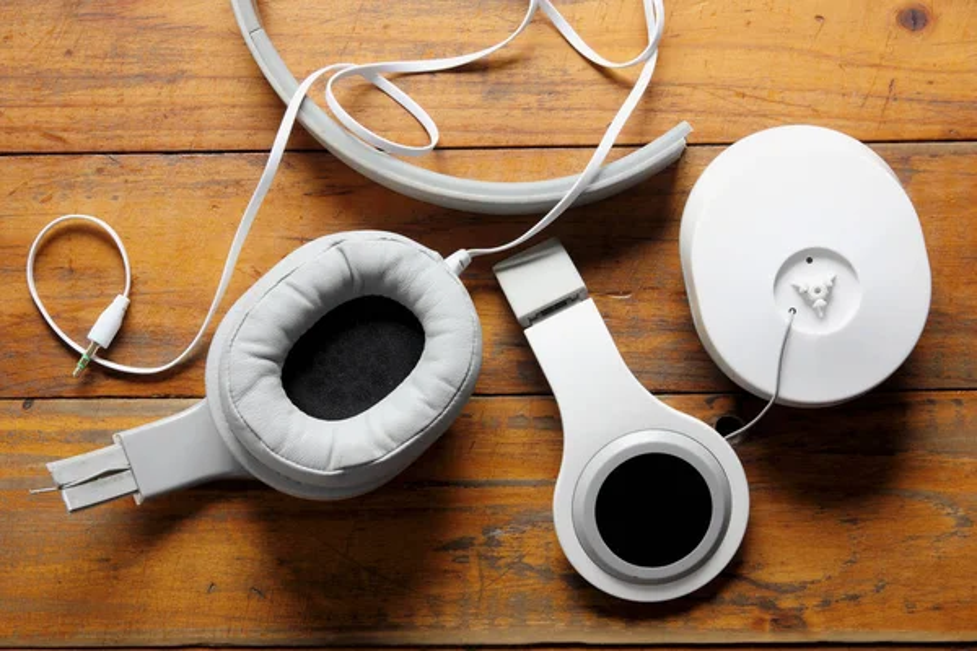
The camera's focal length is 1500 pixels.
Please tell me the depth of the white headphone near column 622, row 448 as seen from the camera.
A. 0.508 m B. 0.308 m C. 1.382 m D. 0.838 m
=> A
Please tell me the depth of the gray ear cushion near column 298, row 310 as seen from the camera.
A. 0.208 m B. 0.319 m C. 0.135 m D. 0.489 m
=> D
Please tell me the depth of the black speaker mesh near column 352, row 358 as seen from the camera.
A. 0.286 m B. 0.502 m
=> B
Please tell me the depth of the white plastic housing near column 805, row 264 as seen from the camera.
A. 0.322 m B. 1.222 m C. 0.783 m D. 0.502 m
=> D
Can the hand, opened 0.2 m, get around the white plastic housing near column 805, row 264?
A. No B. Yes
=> B
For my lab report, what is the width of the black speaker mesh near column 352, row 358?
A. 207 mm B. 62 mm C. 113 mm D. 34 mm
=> D
